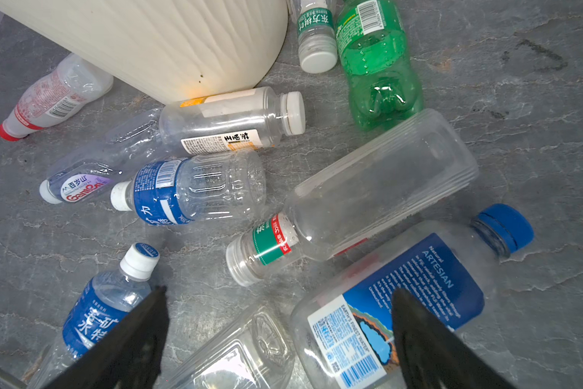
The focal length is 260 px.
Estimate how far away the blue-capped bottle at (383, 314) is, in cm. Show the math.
Actual size ≈ 17.9 cm
Edge pixels: (304, 368), (524, 218)
Size in pixels = sqrt((524 - 304)^2 + (368 - 218)^2) = 266 px
Distance from the camera = focal length * actual size / size in pixels = 260 * 17.9 / 266 = 17.5 cm
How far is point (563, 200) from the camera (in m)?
0.21
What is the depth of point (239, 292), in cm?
26.0
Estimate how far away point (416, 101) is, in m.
0.21
